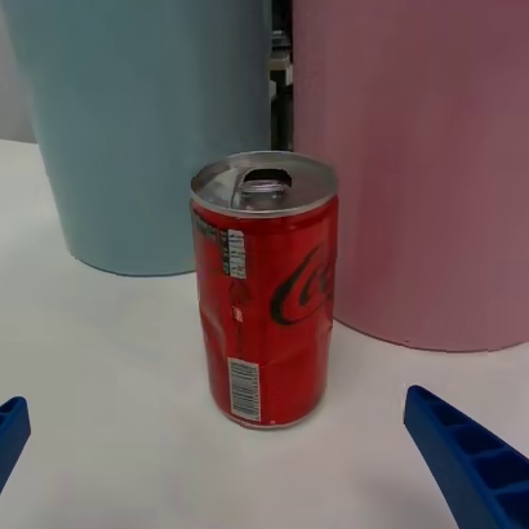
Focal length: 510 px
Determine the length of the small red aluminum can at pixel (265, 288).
Roughly 11.1 centimeters at its longest.
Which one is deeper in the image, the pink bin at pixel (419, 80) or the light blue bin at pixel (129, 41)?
The light blue bin, it's more distant.
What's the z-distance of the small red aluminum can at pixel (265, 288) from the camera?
The depth is 17.0 centimeters.
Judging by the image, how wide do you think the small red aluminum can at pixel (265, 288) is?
Looks like 5.0 centimeters.
